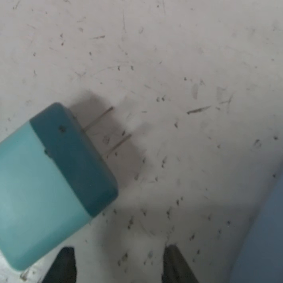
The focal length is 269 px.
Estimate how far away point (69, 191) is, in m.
0.096
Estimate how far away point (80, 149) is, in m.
0.100
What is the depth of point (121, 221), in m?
0.120
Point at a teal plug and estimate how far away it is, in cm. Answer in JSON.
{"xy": [36, 186], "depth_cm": 9.6}
